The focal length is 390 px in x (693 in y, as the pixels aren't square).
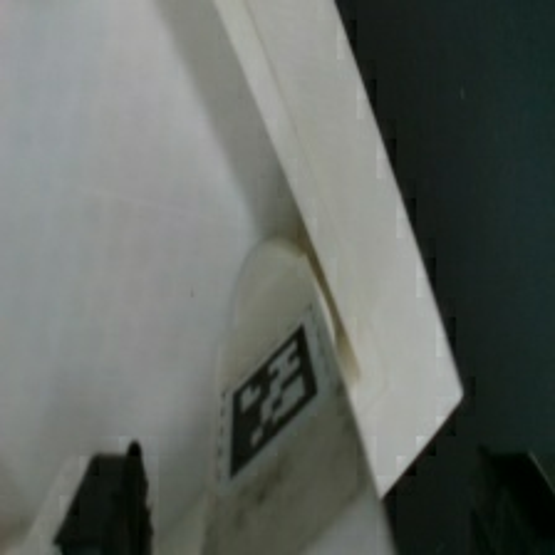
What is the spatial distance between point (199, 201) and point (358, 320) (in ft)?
0.20

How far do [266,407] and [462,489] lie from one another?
0.431 feet

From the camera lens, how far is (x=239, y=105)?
0.451ft

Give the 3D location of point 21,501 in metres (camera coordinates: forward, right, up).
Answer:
(0.154, -0.102, -0.051)

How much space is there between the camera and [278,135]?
0.375 ft

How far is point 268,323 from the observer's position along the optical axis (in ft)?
0.36

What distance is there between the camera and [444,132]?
0.15 meters

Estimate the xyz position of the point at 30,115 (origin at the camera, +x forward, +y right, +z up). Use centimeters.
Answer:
(13.1, -8.3, 3.0)

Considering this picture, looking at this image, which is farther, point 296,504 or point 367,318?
point 367,318

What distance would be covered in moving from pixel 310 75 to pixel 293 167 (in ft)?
0.05

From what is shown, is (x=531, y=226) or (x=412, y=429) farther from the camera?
(x=531, y=226)

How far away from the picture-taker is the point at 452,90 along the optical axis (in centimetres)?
14.8

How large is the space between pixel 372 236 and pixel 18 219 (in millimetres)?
120

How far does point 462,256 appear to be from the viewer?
0.524 ft

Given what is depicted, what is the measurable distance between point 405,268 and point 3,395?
147 millimetres

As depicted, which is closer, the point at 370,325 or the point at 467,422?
the point at 370,325

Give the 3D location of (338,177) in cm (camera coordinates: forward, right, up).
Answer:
(11.9, 1.7, 1.6)

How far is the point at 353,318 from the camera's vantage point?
0.13 metres

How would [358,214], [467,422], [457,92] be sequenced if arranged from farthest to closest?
[467,422] > [457,92] > [358,214]

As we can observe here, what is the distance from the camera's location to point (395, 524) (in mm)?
178

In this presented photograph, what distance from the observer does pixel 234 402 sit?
0.317ft

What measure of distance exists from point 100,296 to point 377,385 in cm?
10.1

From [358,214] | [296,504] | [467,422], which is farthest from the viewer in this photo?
[467,422]
